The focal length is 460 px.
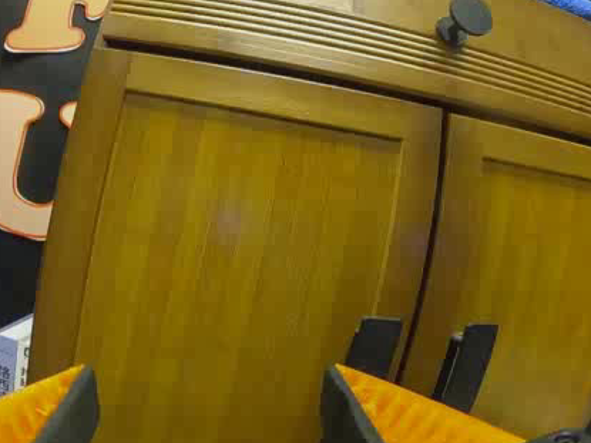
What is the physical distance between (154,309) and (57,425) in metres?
0.19

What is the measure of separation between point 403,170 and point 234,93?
0.13m

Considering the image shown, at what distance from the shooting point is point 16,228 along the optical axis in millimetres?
737

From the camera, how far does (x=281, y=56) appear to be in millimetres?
297

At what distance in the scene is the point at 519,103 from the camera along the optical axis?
339 mm

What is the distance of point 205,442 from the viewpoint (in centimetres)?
31.4

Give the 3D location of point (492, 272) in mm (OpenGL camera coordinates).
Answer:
(159, -51, -345)

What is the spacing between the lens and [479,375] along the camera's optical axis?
0.30m

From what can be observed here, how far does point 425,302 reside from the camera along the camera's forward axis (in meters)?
0.33

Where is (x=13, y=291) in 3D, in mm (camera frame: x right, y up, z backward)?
(-527, -175, -748)

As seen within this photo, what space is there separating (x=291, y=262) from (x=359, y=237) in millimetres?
52

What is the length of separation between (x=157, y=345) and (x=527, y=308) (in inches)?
11.99

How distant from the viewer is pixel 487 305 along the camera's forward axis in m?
0.35

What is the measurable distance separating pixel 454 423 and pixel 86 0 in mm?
931

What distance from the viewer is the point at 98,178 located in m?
0.28

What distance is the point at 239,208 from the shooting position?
30.0 centimetres

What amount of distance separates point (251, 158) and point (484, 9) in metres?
0.22

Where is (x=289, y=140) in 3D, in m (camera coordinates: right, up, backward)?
(-0.003, 0.061, -0.301)
